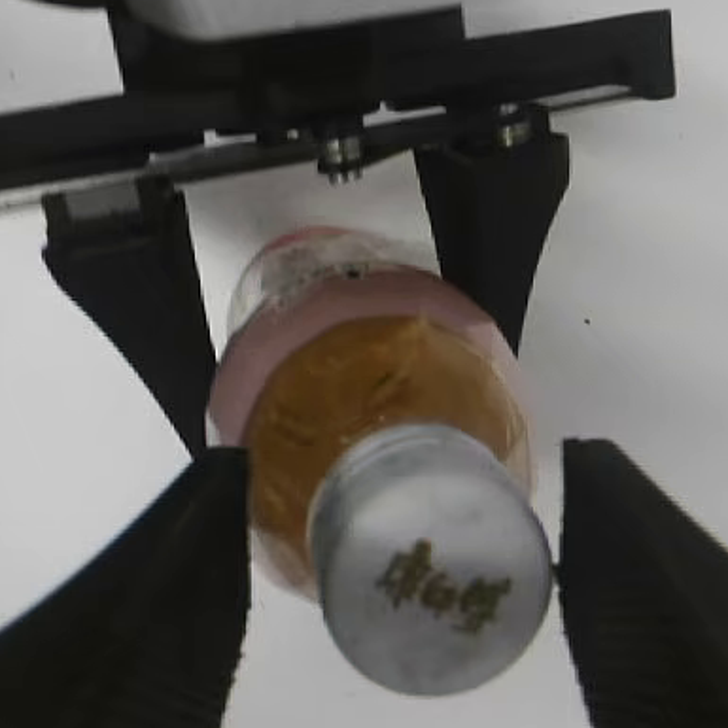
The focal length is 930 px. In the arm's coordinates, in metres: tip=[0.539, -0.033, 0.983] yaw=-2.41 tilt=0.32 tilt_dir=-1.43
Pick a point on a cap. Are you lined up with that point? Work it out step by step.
Cap: at (430, 585)
Where the gripper would land: (411, 515)
Gap right in the picture ≈ -0.002 m
Gap up in the picture ≈ 0.001 m
Picture right, in the arm's axes = (cos(yaw), sin(yaw)) = (cos(-2.41), sin(-2.41)) = (-0.744, -0.668)
Picture up, in the arm's axes = (-sin(yaw), cos(yaw)) = (0.668, -0.744)
Move = gap right × picture right + gap up × picture up = -0.002 × (-0.744, -0.668) + 0.001 × (0.668, -0.744) = (0.002, 0.001) m
Target = tip + move = (0.539, -0.033) + (0.002, 0.001) = (0.541, -0.032) m
Distance to move = √(0.002² + 0.001²) = 0.002 m
Lined up (within 0.02 m)? 0.002 < 0.02, so yes
